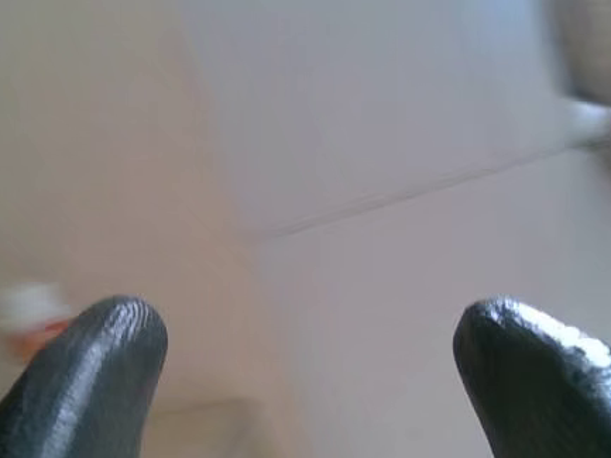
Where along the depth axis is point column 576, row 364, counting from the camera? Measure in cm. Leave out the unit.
7.2
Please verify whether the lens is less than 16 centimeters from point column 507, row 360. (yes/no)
Yes
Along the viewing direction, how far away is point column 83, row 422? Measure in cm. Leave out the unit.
6.3
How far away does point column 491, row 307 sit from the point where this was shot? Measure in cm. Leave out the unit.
9.3
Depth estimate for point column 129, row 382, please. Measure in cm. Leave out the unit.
8.0
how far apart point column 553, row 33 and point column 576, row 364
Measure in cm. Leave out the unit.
40.9
